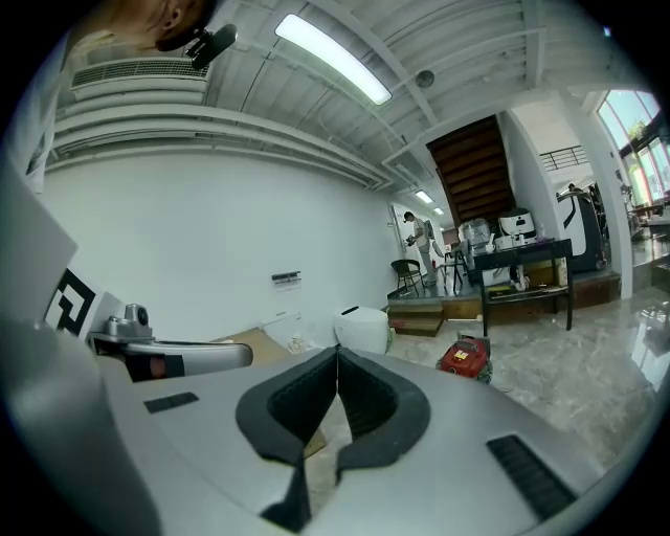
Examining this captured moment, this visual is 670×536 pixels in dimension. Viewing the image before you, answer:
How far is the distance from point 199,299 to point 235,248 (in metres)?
0.547

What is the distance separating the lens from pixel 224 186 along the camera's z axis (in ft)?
4.204

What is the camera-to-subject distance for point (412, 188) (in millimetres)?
3447

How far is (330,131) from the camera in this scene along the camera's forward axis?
1.763m

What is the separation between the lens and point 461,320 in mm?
1765

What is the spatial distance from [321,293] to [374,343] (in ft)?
2.682

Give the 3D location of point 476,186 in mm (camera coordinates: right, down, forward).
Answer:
(2759, -1646, 2323)

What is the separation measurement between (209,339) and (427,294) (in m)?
2.957

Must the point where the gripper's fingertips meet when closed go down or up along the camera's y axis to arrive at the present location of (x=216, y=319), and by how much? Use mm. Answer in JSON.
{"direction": "down", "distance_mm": 368}

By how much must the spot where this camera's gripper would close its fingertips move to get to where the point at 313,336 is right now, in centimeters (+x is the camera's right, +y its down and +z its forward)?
(-26.5, 70.1, 159.0)

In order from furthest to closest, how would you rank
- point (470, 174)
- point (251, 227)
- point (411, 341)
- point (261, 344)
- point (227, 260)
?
point (470, 174), point (411, 341), point (251, 227), point (227, 260), point (261, 344)

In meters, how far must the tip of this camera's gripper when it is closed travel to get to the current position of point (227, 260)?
1.512

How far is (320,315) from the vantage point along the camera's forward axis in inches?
71.24

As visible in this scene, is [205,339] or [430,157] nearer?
[205,339]

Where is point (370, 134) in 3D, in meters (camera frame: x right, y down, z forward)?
(0.480, -2.011, 1.910)

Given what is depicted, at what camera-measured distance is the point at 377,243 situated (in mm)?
2870

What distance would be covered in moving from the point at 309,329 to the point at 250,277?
0.828m

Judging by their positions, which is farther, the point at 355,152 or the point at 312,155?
the point at 355,152

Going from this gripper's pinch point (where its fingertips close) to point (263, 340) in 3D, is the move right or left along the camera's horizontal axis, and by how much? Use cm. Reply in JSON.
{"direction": "left", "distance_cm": 49.3}

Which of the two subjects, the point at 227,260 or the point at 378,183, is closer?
the point at 227,260

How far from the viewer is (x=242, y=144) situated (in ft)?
4.511

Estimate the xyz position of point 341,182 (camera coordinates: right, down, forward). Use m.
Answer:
(0.069, -1.476, 2.486)

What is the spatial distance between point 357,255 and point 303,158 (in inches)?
62.53

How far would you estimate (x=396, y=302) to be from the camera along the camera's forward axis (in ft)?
8.681

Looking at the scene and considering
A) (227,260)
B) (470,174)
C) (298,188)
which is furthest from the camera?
(470,174)

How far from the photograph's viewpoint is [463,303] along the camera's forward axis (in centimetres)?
173.6

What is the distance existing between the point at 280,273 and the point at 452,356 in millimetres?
1514
